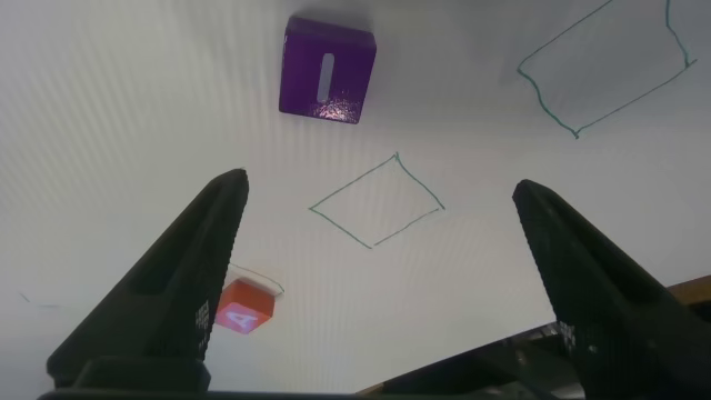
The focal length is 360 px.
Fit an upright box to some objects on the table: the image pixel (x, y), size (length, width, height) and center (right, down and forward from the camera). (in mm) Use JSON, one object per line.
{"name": "purple block", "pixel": [327, 68], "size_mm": [30, 29, 16], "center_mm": [-10, -47, 128]}

